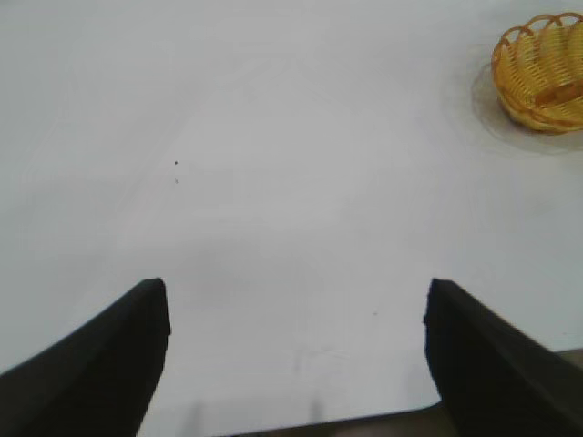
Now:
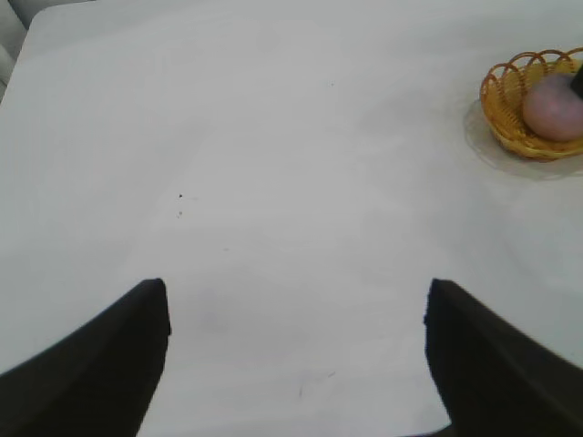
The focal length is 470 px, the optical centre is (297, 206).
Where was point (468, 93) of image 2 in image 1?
[478, 57]
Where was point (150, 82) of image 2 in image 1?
[142, 36]
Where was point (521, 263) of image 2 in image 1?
[522, 241]
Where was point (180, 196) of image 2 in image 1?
[176, 163]
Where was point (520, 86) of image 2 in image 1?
[534, 51]
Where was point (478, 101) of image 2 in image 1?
[488, 67]
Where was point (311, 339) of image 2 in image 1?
[307, 314]
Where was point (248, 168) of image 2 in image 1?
[245, 135]
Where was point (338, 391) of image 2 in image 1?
[334, 366]
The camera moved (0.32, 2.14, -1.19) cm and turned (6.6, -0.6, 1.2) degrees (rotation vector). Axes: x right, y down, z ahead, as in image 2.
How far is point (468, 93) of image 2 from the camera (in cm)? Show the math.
In image 1: (478, 57)
Lens distortion: small
With the camera's turn undone = (478, 57) rotated by (-6.6, 0.6, -1.2) degrees = (476, 111)
Parallax in y = 111 − 93 = 18 px
Pixels from centre = 111 − 206 = -95 px
Depth = (focal length × move down − pixels from centre × move ahead) ÷ parallax = (470 × 2.14 − (-95) × (-1.19)) ÷ 18 = (1005.8 − 113.05) ÷ 18 = 892.75 ÷ 18 = 49.6 cm
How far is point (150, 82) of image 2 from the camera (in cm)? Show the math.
In image 1: (142, 36)
Lens distortion: small
With the camera's turn undone = (142, 36) rotated by (-6.6, 0.6, -1.2) degrees = (150, 99)
Parallax in y = 99 − 82 = 17 px
Pixels from centre = 99 − 206 = -107 px
Depth = (focal length × move down − pixels from centre × move ahead) ÷ parallax = (470 × 2.14 − (-107) × (-1.19)) ÷ 17 = (1005.8 − 127.33) ÷ 17 = 878.47 ÷ 17 = 51.7 cm
